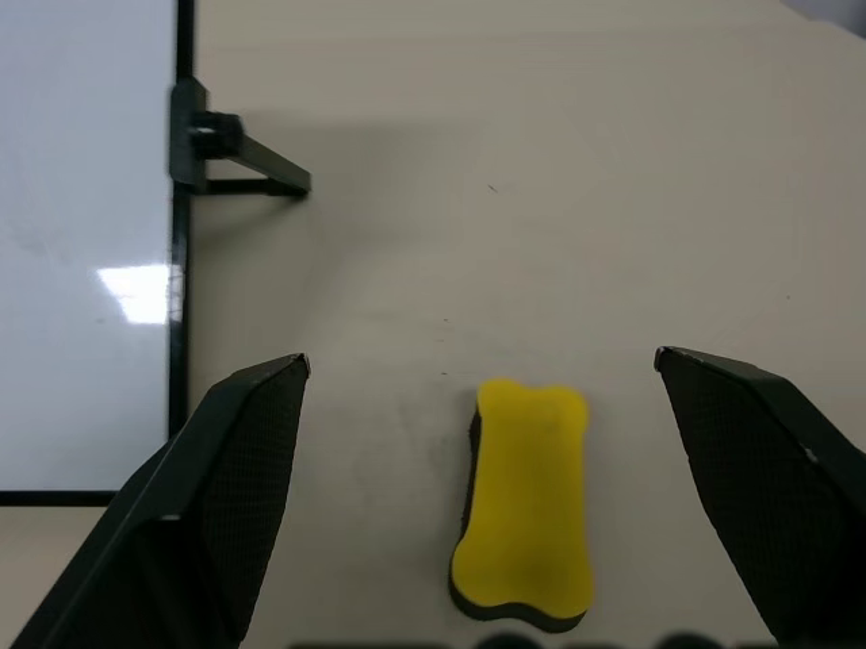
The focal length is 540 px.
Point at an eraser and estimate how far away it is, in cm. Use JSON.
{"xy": [524, 503], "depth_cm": 16.0}
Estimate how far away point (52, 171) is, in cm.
17.0
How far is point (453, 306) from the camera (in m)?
0.22
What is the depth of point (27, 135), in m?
0.17
